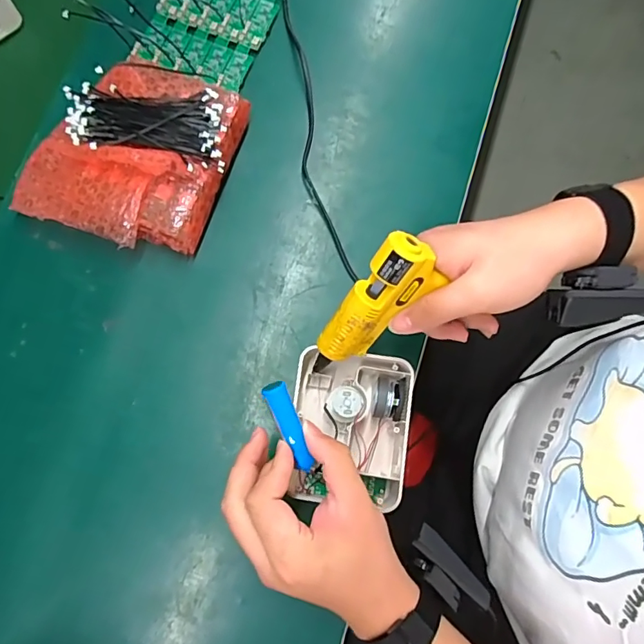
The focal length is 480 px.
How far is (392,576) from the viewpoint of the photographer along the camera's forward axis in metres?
0.337

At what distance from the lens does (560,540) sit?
1.150ft

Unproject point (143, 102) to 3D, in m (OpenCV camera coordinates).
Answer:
(-0.172, -0.208, 0.456)

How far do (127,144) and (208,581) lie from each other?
1.296 ft

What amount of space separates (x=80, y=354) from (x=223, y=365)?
0.445ft

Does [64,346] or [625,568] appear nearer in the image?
[625,568]

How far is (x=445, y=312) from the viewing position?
352 millimetres

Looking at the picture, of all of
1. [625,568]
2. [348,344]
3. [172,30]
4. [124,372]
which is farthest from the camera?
[172,30]

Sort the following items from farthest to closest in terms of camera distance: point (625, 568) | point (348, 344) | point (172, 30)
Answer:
point (172, 30) > point (348, 344) > point (625, 568)

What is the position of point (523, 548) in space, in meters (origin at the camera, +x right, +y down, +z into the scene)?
(0.161, 0.184, 0.390)

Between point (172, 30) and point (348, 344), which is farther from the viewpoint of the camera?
point (172, 30)

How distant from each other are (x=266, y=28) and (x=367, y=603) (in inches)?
21.68

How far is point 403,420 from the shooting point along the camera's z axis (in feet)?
1.337

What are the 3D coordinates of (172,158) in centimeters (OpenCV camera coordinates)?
(-13.5, -14.4, 42.6)

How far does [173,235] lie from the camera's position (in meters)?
0.442

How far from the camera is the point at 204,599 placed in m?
0.394

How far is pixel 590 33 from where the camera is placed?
4.607 feet

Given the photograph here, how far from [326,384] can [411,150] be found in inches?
10.01

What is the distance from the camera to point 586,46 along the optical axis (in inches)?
55.85

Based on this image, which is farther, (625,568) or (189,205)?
(189,205)

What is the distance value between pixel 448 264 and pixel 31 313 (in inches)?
15.10

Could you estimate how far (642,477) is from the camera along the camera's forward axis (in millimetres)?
309

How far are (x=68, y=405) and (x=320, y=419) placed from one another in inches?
9.29
